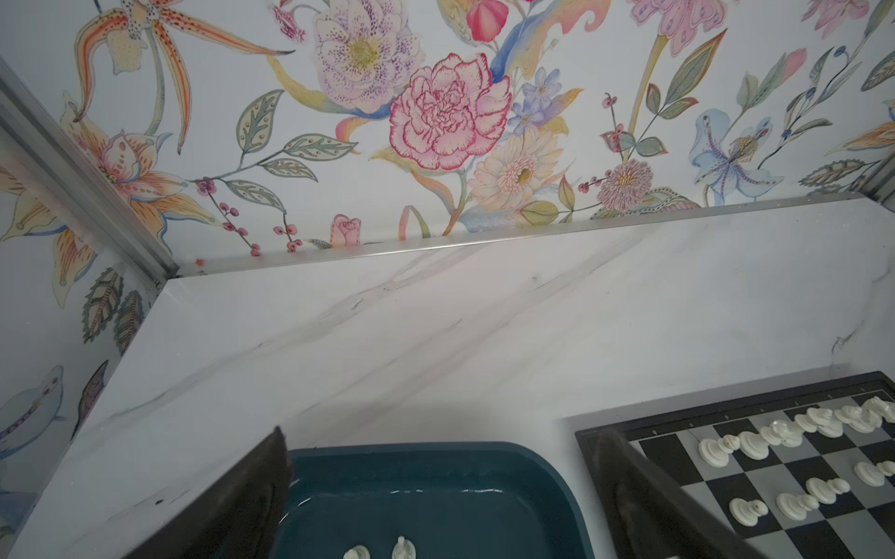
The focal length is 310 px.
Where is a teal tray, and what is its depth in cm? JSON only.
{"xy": [477, 499], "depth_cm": 26.6}
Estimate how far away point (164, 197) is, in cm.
41.4
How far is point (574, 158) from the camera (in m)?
0.466
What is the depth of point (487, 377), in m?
0.337
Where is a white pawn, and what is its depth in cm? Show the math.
Position in the image: (747, 511)
Endpoints: (730, 510), (766, 514)
Size in the image = √((766 − 730)² + (514 − 510)²) = 36 px
True size ≈ 2.7 cm
Distance = focal length × true size ÷ size in the image = 310 × 2.7 ÷ 36 = 23.2 cm
